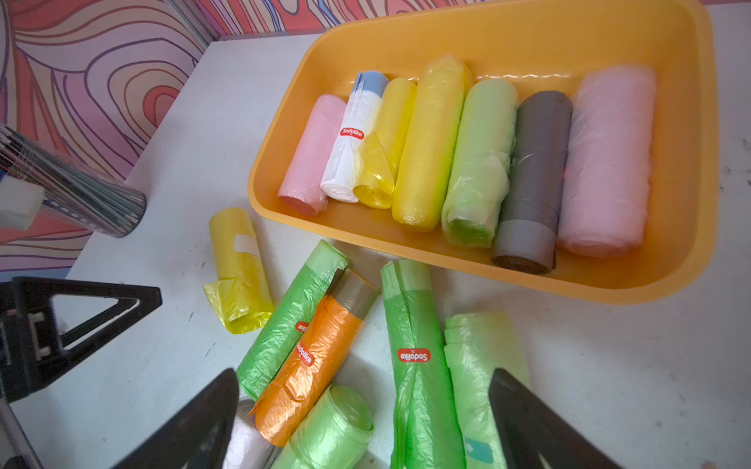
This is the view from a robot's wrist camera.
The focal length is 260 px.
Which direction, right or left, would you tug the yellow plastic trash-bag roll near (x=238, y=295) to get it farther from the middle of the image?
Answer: left
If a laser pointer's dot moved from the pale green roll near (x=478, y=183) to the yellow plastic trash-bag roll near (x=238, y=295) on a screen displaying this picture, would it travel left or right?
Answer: left
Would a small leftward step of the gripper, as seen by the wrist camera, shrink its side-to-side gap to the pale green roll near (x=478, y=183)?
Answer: no
